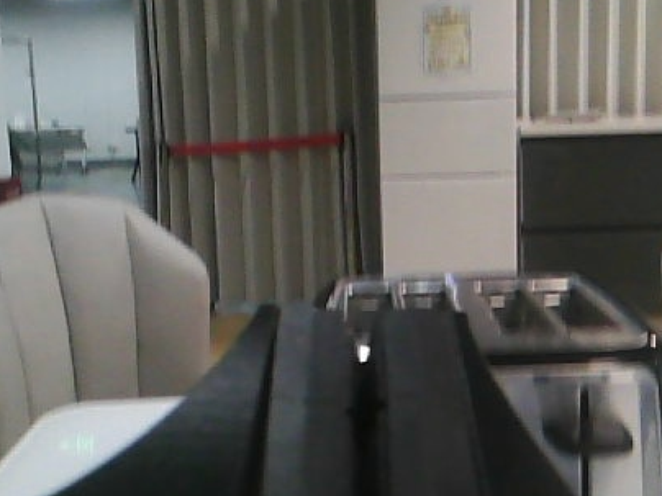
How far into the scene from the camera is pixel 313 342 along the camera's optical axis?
10.7 cm

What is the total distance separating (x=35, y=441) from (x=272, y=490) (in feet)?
2.83

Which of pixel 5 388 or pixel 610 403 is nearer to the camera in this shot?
pixel 610 403

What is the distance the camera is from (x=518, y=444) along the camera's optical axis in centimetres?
8.7

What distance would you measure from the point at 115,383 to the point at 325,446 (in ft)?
5.36

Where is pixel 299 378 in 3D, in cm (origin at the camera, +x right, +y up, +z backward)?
(-0.4, -1.6, -9.9)

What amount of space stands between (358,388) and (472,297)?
1.932ft

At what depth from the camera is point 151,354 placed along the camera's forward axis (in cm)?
167.3

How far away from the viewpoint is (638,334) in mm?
552

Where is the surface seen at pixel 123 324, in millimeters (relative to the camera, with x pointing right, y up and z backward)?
(-414, -152, -1648)

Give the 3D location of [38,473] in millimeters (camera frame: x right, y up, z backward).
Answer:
(-274, -211, -794)

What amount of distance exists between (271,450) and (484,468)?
0.02m

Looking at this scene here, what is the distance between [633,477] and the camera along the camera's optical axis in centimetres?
54.1

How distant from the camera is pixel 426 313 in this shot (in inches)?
4.55

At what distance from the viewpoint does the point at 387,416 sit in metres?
0.09

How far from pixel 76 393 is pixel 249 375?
5.221ft

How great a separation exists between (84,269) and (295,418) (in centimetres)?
160.1

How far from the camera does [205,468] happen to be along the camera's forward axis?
0.257 feet

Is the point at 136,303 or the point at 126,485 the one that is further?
the point at 136,303

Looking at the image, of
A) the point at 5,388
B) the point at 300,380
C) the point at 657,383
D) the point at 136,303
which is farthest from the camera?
the point at 136,303

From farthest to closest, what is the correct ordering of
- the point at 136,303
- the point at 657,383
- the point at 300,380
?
the point at 136,303 → the point at 657,383 → the point at 300,380

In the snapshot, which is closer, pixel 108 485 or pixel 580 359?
pixel 108 485

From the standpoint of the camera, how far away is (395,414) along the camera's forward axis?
0.299ft
